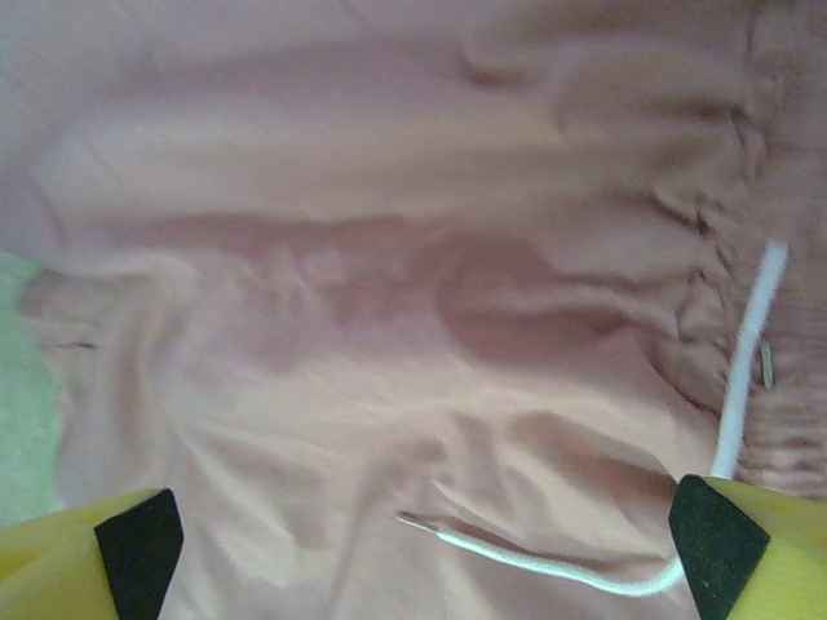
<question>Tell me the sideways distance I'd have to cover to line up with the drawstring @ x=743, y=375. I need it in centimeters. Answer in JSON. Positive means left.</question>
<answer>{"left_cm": -10.8}</answer>
